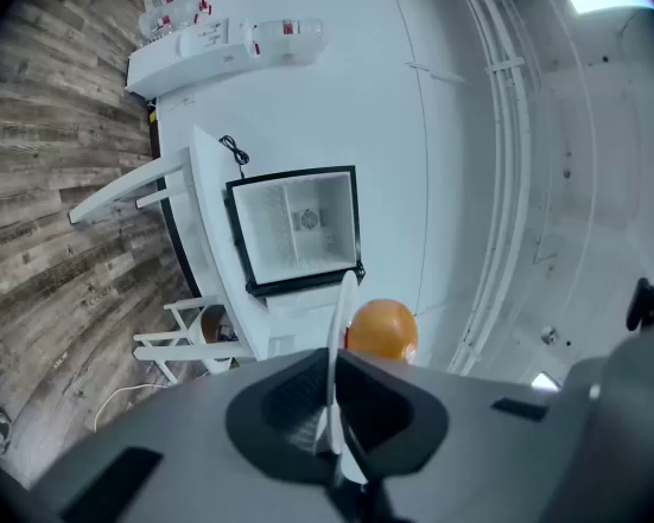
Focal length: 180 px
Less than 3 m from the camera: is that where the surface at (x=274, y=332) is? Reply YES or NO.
YES
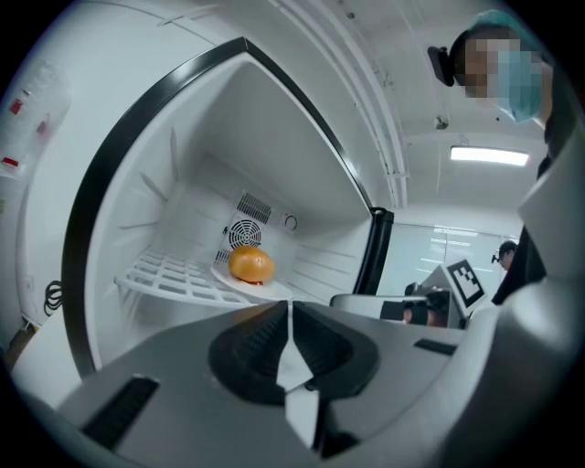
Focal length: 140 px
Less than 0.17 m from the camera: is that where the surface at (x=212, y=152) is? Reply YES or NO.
NO
